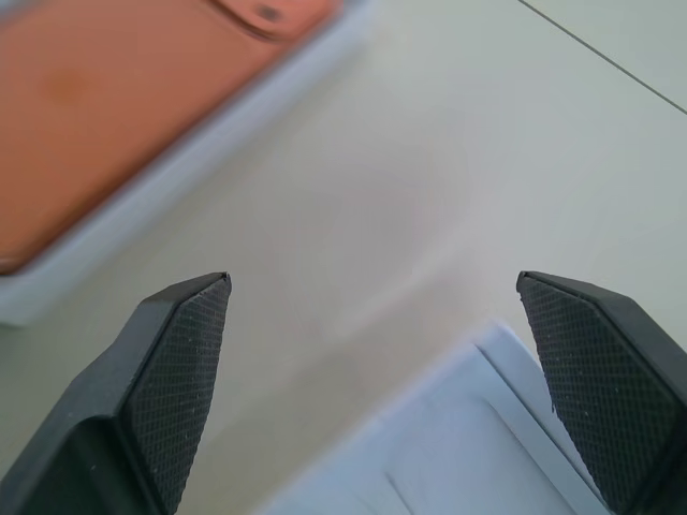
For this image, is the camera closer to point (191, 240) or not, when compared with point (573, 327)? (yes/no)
No.
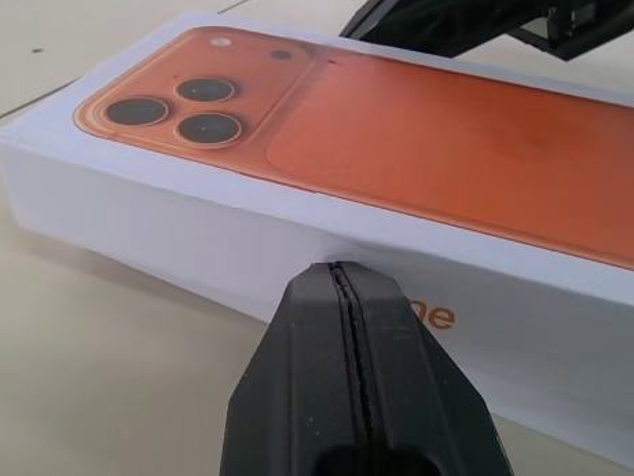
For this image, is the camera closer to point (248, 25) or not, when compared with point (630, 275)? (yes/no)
No.
